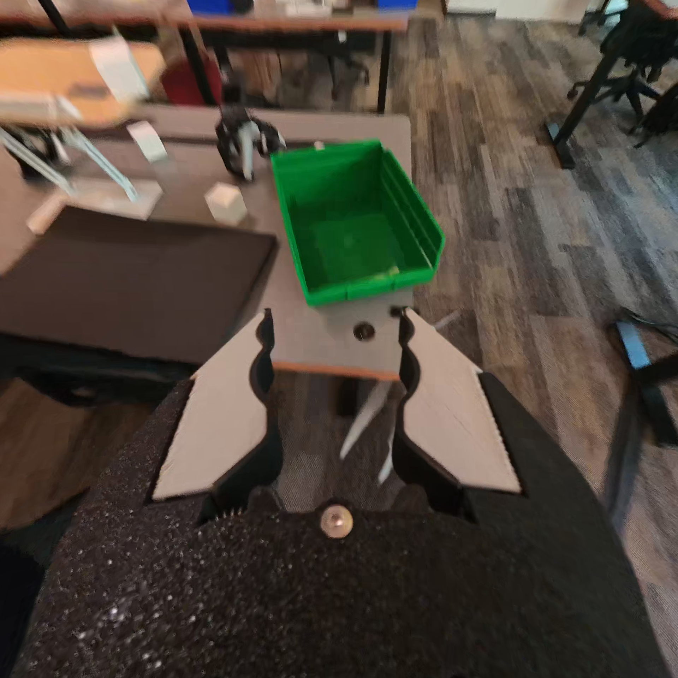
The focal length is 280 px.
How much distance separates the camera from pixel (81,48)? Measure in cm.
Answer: 53cm
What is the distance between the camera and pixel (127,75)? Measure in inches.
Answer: 17in
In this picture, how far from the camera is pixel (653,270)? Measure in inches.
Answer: 59in
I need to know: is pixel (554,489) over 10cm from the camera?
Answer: No
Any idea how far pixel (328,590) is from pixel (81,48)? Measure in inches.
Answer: 35in
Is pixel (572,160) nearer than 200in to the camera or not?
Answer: Yes
